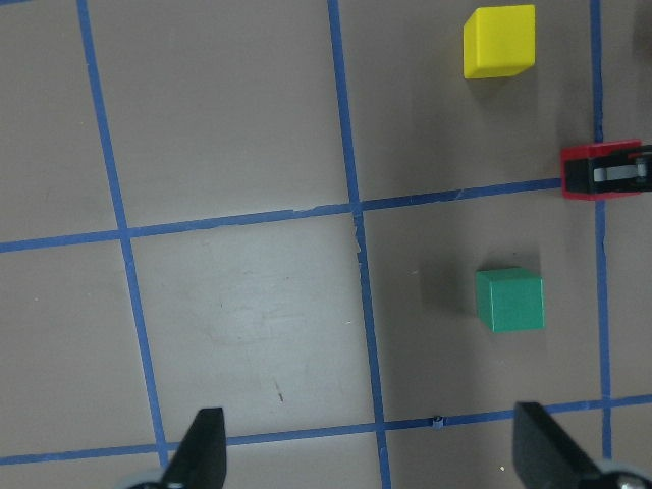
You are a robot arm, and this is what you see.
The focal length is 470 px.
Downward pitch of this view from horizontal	81 deg
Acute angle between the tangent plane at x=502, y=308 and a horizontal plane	3 deg
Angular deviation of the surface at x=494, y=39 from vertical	89 deg
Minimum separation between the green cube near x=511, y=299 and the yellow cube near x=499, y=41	0.181m
